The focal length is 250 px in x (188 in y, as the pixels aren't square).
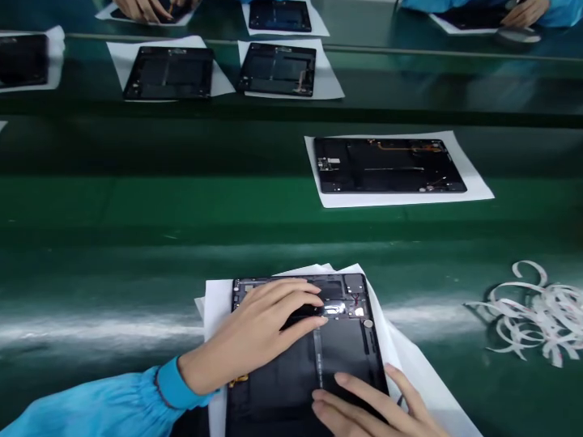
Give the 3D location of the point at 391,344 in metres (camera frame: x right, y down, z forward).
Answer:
(0.108, 0.180, 0.249)

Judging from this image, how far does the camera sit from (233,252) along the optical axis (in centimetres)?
32.1

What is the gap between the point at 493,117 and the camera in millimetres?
1091

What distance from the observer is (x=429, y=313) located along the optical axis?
0.926 feet

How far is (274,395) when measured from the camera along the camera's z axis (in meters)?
0.221

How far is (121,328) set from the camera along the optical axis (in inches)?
10.43

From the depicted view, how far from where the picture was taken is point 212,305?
271mm

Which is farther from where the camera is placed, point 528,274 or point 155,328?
point 528,274

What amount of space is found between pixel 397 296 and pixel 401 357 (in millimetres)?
87

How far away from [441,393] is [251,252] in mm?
288

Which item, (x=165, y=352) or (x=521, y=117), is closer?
(x=165, y=352)

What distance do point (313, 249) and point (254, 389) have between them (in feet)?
0.683

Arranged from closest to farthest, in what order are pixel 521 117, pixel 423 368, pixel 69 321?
pixel 423 368 → pixel 69 321 → pixel 521 117

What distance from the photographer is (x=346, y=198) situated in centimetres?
38.8

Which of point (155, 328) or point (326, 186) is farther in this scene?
point (326, 186)

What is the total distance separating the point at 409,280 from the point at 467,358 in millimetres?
125

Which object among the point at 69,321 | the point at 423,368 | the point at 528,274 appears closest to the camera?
the point at 423,368

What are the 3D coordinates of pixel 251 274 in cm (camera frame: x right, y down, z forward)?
(-4.9, 9.3, 30.4)

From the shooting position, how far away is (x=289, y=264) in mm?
315

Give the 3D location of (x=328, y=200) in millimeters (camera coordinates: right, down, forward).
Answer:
(55, -34, 384)

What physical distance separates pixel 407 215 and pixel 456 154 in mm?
203

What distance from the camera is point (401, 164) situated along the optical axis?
440 mm

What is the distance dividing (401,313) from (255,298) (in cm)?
17.6
